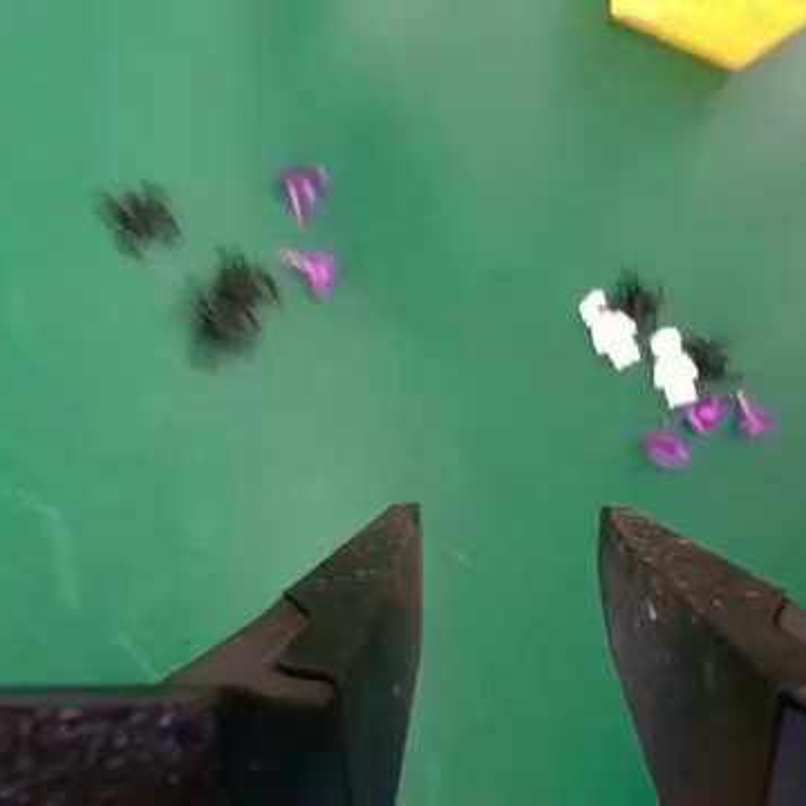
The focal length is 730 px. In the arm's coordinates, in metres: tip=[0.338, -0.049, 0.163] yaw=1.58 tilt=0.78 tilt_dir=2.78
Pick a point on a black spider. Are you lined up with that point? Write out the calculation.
Black spider: pixel (135, 211)
Where the gripper would land if lowered vertically: (318, 624)
Error right in the image ≈ -0.083 m
Error up in the image ≈ 0.153 m
Image right, in the arm's axes = (cos(yaw), sin(yaw)) = (cos(1.58), sin(1.58)) = (-0.009, 1.000)
Image up, in the arm's axes = (-sin(yaw), cos(yaw)) = (-1.000, -0.009)
Move = error right × image right + error up × image up = -0.083 × (-0.009, 1.000) + 0.153 × (-1.000, -0.009) = (-0.152, -0.084) m
New position = tip + move = (0.338, -0.049) + (-0.152, -0.084) = (0.186, -0.133) m
Length of the move = √((-0.152)² + (-0.084)²) = 0.174 m
Lined up (within 0.02 m)? 0.174 ≥ 0.02, so no
